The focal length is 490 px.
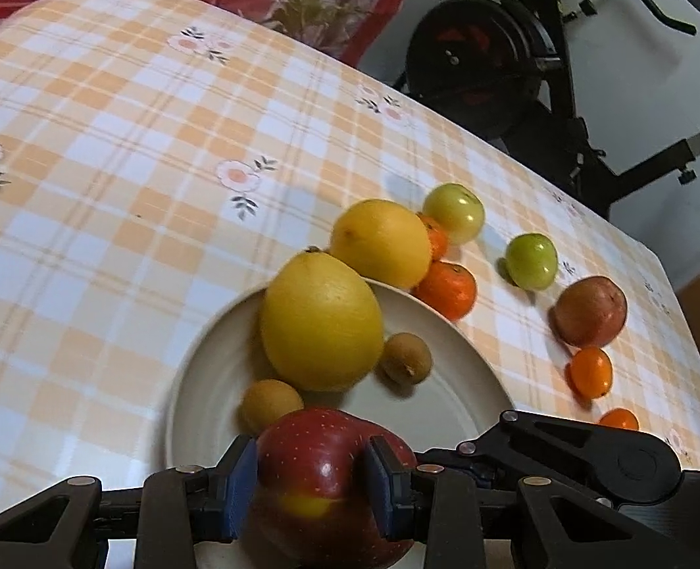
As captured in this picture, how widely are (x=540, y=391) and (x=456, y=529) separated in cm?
29.1

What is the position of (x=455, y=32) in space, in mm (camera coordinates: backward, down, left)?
(-1374, -791, -340)

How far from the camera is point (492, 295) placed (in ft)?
1.23

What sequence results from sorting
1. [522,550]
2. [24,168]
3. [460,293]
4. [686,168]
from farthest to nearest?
[686,168], [460,293], [24,168], [522,550]

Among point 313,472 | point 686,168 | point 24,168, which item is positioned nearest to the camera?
point 313,472

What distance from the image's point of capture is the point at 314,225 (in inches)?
12.57

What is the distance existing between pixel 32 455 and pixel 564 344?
0.39 meters

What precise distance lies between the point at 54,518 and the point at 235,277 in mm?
195

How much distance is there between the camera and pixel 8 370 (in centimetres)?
17.2

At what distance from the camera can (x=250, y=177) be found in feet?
1.04

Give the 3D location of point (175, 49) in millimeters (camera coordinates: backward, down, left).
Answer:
(-375, -209, 146)

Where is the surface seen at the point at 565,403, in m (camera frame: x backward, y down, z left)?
(-0.344, 0.087, -0.167)

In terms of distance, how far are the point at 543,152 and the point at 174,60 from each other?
1.19 meters

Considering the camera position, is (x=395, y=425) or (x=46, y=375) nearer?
(x=46, y=375)

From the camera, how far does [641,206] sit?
1.38m

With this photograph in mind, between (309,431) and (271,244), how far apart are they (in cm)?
15.9

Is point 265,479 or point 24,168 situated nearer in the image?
point 265,479

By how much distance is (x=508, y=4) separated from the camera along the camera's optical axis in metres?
1.23

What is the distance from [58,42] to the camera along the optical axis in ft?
1.03

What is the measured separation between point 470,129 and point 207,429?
57.12 inches

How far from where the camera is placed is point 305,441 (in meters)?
0.15

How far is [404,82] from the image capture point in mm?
1652

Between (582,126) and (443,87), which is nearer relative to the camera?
(582,126)
